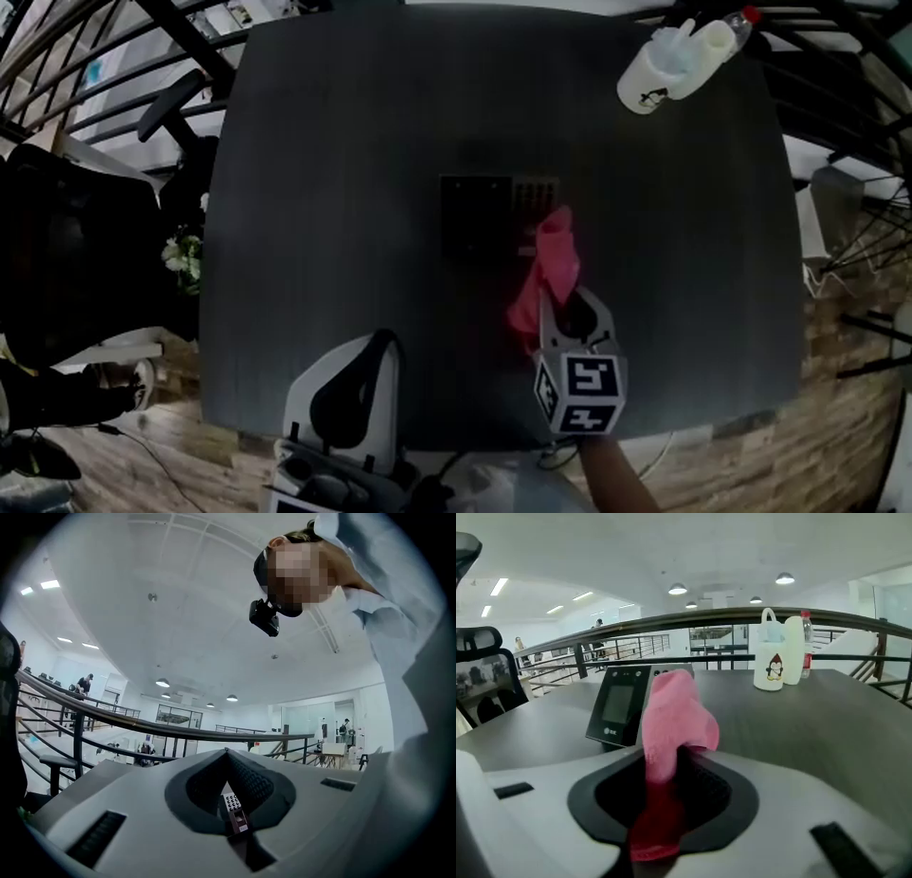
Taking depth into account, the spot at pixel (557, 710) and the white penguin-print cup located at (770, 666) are 24.1 inches apart.
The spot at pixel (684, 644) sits 298.7 inches from the camera.
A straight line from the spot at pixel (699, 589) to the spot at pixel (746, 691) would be 262.1 inches long.
